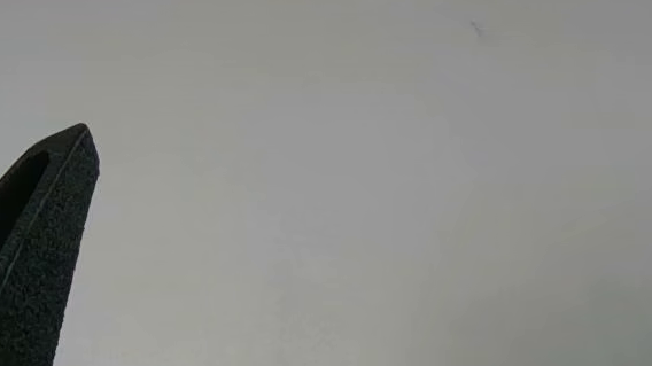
The distance between the lens and pixel (x=512, y=341) is 9.5 inches.
The distance from the camera to pixel (x=102, y=195) is 12.2 inches.
The depth at pixel (x=52, y=118) is 13.7 inches.
Between pixel (x=332, y=246) and pixel (x=451, y=46), the one lying at greater depth is pixel (x=451, y=46).
The extra depth of pixel (x=363, y=184) over pixel (x=29, y=226) is 8.0 inches.
Taking depth into account, pixel (x=363, y=184) and pixel (x=102, y=195) are 4.3 inches apart.
The Euclidean distance from pixel (x=512, y=341) to pixel (x=29, y=226) measures 7.2 inches.
